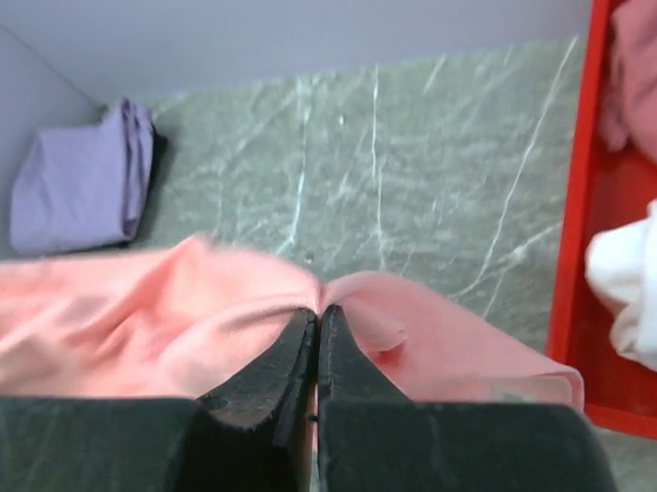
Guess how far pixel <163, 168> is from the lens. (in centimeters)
About 74.3 cm
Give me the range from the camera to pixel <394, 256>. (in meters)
About 0.516 m
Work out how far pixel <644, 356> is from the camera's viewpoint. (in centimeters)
About 30.6 cm
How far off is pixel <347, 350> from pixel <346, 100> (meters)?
About 0.583 m
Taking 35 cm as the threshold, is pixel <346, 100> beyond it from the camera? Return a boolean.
True
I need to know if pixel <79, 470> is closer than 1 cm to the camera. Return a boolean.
False
